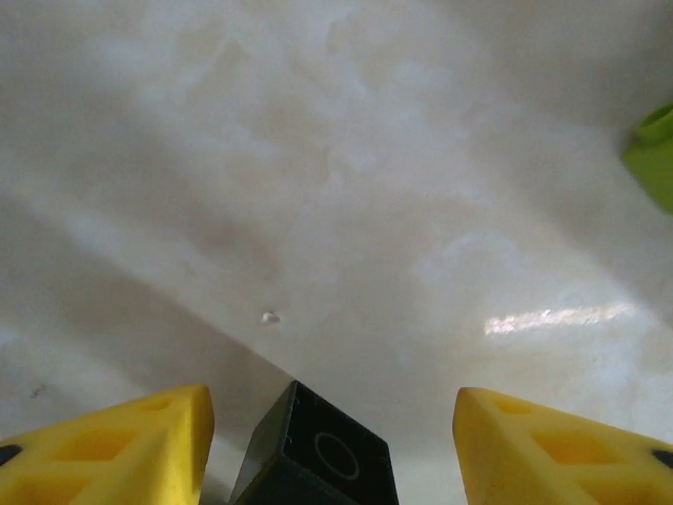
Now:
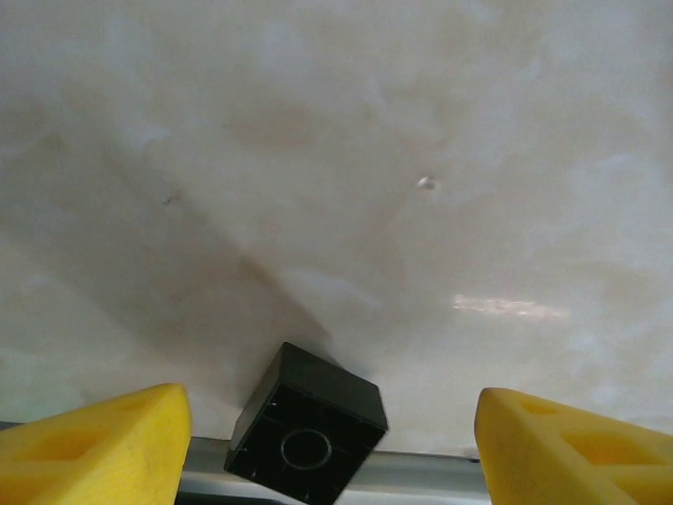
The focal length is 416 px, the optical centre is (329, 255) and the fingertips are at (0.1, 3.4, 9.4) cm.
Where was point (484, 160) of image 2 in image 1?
[320, 281]
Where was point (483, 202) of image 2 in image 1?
[336, 322]
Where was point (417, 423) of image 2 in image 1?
out of view
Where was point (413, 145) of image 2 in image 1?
[246, 287]
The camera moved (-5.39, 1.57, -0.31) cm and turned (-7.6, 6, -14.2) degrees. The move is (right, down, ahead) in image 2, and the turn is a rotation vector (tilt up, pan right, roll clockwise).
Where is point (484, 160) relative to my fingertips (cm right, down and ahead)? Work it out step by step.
In image 1: (320, 281)
Lens distortion: small
With the camera's turn undone = (320, 281) rotated by (7.6, -6, 14.2) degrees = (277, 218)
Shift in x = 277 - 484 = -207 px
Pixels from centre = 277 - 329 = -52 px
Depth = (focal length * move right - pixels from centre * move ahead) / shift = (416 * (-5.39) - (-52) * (-0.31)) / (-207) = (-2242.24 - 16.12) / (-207) = -2258.36 / (-207) = 10.9 cm
Right of the camera = (x - centre x) * depth / focal length = (484 - 329) * 10.9 / 416 = 4.1 cm
Down from the camera = (y - centre y) * depth / focal length = (160 - 255) * 10.9 / 416 = -2.5 cm
Offset = (right, down, depth) - fingertips = (4.1, -2.5, 10.9) - (0.1, 3.4, 9.4) = (4.0, -5.9, 1.5) cm
Is that point where the fingertips would close? no
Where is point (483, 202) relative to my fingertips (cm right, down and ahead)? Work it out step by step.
In image 1: (336, 322)
Lens distortion: small
With the camera's turn undone = (336, 322) rotated by (7.6, -6, 14.2) degrees = (283, 261)
Shift in x = 283 - 483 = -200 px
Pixels from centre = 283 - 329 = -46 px
Depth = (focal length * move right - pixels from centre * move ahead) / shift = (416 * (-5.39) - (-46) * (-0.31)) / (-200) = (-2242.24 - 14.26) / (-200) = -2256.5 / (-200) = 11.3 cm
Right of the camera = (x - centre x) * depth / focal length = (483 - 329) * 11.3 / 416 = 4.2 cm
Down from the camera = (y - centre y) * depth / focal length = (202 - 255) * 11.3 / 416 = -1.4 cm
Offset = (right, down, depth) - fingertips = (4.2, -1.4, 11.3) - (0.1, 3.4, 9.4) = (4.1, -4.8, 1.9) cm
Is that point where the fingertips would close? no
